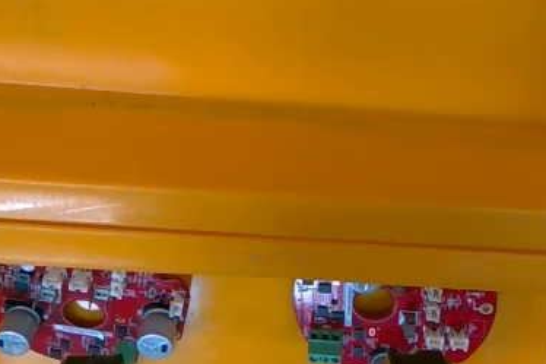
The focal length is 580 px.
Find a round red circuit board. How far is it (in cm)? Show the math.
Position in the image: (337, 326)
Endpoints: (300, 325), (485, 338)
Size in pixels = sqrt((485 - 300)**2 + (338 - 325)**2) = 185 px
Real size ~ 8.5 cm
Distance = focal length * real size / size in pixels = 580 * 8.5 / 185 = 26.6 cm
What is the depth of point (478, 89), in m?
0.235
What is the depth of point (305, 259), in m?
0.186
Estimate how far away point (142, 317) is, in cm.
25.6
